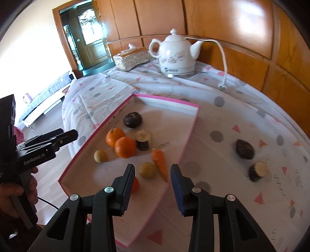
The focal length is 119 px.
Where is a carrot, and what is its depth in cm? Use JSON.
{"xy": [160, 161], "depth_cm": 19.3}
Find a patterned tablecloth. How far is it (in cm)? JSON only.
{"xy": [223, 120], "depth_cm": 25.2}
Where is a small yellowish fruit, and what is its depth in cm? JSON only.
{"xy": [147, 170], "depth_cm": 18.2}
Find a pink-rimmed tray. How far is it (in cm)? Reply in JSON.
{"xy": [124, 106], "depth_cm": 30.5}
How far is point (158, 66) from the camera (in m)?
0.522
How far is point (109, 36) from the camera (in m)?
0.908
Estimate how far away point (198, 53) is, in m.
0.343
